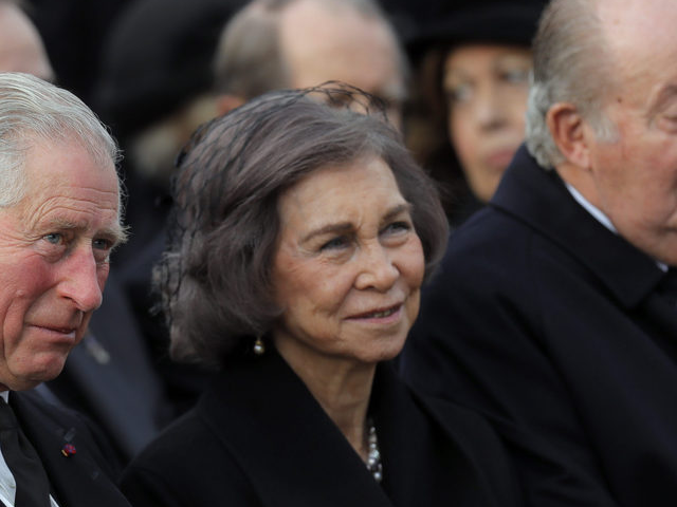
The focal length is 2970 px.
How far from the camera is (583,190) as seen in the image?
7.92 meters

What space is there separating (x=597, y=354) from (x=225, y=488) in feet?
4.24

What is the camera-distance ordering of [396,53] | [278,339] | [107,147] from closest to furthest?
[107,147]
[278,339]
[396,53]

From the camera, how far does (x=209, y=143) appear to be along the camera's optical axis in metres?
6.91

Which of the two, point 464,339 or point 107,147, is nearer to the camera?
point 107,147

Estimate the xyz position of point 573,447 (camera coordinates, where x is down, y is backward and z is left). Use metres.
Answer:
(0.47, -7.24, -0.57)

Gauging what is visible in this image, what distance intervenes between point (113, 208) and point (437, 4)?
6922 mm

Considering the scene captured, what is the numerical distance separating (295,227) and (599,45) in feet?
4.56

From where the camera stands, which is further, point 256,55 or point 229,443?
point 256,55

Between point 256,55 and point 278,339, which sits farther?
point 256,55

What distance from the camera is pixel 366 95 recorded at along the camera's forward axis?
7.31m

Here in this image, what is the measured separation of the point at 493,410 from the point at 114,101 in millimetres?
4732

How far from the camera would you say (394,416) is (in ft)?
23.0

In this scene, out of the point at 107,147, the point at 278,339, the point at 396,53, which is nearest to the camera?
the point at 107,147

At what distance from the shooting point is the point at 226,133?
686 cm

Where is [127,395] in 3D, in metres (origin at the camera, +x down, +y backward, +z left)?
(0.43, -8.86, 0.63)

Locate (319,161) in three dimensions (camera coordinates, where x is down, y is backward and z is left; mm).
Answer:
(-207, -6644, 41)

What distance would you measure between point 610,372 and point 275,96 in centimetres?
109

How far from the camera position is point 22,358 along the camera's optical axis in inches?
220

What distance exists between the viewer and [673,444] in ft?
23.5

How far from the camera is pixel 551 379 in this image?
7386mm

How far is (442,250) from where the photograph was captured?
23.7 ft

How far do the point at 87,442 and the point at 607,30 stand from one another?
203 centimetres
